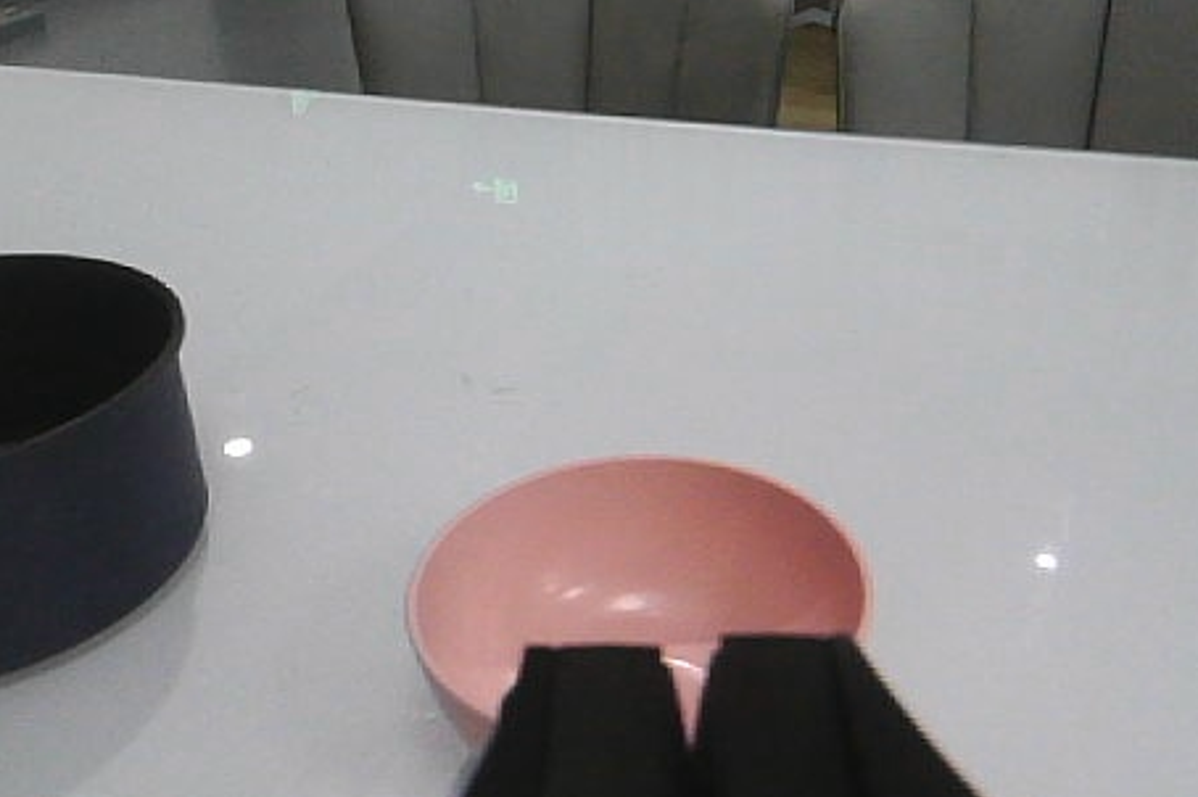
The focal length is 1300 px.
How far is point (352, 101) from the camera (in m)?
0.983
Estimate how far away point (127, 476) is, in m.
0.434
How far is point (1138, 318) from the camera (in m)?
0.653
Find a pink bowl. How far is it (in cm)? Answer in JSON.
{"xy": [663, 552], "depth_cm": 43.4}
